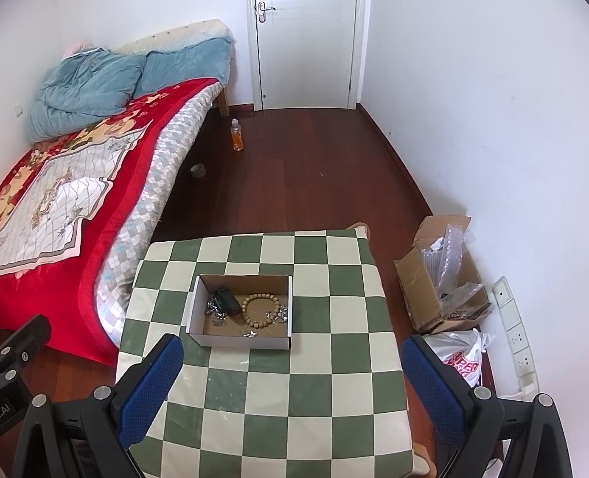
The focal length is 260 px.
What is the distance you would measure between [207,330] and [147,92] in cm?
182.0

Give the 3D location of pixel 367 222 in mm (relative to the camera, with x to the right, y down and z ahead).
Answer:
(352, -81, 1236)

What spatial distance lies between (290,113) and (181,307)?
2000mm

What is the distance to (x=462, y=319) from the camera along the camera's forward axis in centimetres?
69.4

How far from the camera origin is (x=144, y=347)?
0.426 meters

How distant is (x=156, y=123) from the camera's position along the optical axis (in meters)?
0.970

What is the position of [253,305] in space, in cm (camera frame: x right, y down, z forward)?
(-8.0, 12.8, 49.2)

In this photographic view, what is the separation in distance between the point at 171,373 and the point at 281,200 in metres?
1.263

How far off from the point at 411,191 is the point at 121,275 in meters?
1.423

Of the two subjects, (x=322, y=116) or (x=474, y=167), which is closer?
(x=474, y=167)

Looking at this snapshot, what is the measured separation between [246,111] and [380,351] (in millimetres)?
2230

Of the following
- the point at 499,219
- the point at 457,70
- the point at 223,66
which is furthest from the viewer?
the point at 223,66

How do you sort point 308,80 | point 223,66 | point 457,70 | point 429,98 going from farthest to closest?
1. point 308,80
2. point 223,66
3. point 429,98
4. point 457,70

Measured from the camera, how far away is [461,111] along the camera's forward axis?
0.823 metres

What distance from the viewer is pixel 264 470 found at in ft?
0.966

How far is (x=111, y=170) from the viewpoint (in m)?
0.757

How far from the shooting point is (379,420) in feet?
1.143

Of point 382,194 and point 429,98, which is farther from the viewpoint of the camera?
point 382,194

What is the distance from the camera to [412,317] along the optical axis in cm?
82.5

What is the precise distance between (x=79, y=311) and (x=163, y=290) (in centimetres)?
23.3

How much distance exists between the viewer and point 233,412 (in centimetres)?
35.9

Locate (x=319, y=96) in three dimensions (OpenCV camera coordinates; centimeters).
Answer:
(22.2, -126.2, 206.1)

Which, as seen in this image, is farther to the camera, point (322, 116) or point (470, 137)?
point (322, 116)
